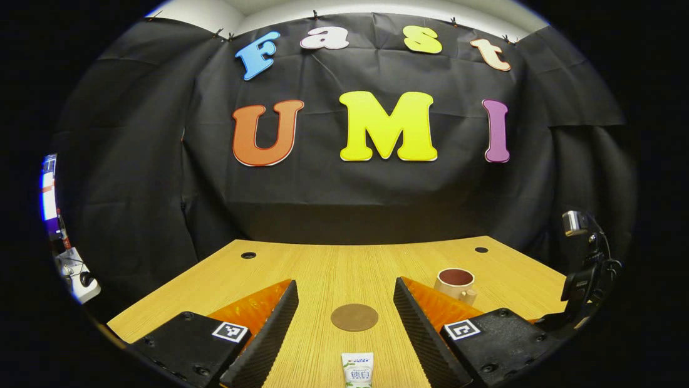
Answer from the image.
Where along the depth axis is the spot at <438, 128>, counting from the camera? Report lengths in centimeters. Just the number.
64.1

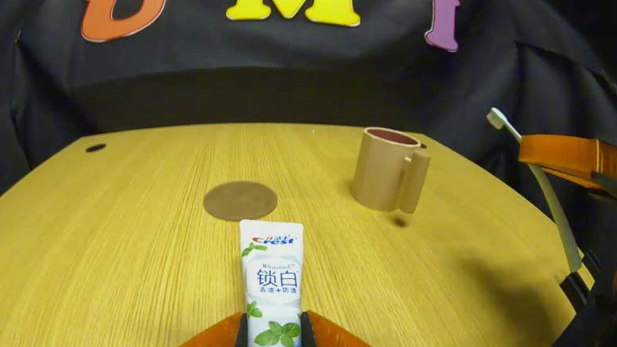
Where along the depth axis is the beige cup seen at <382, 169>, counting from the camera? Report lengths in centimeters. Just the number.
30.9

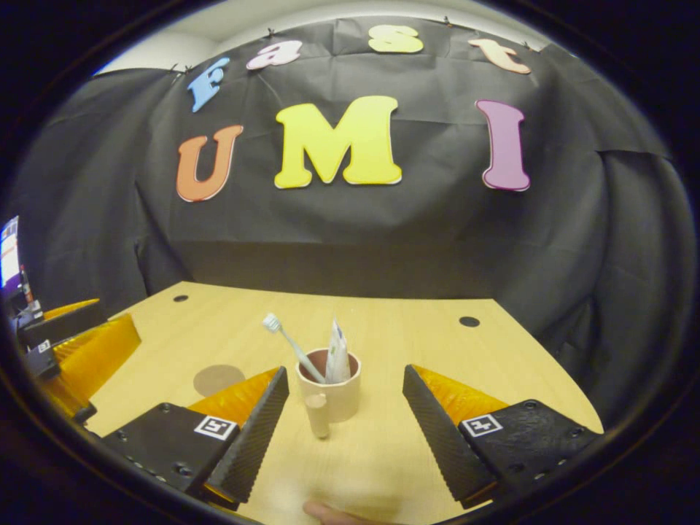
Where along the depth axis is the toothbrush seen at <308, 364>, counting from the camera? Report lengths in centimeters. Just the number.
23.1

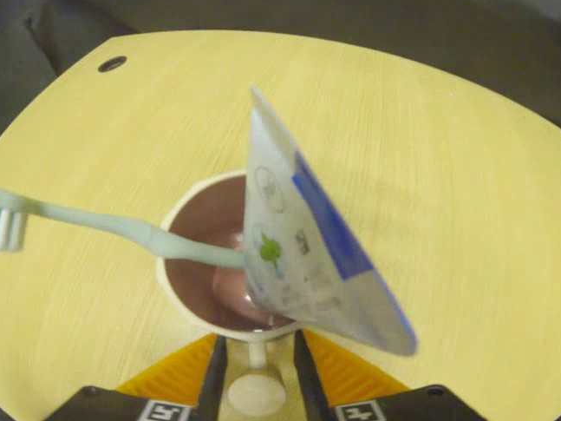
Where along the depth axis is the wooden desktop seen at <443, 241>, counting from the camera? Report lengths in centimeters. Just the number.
18.9

